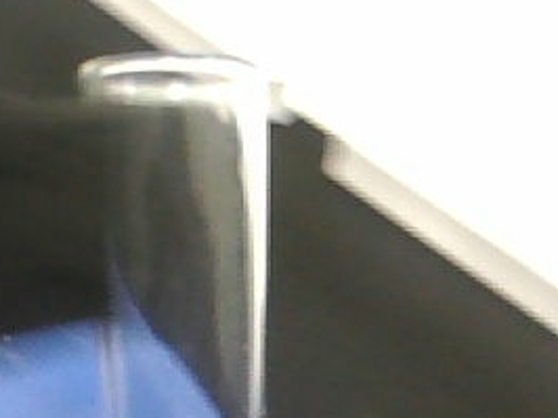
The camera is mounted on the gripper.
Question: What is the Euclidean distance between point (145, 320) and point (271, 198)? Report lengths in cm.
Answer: 29.7

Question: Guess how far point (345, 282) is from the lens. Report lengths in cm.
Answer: 39.5

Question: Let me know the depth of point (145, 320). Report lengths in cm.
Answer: 11.4

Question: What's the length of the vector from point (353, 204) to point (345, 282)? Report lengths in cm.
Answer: 3.6

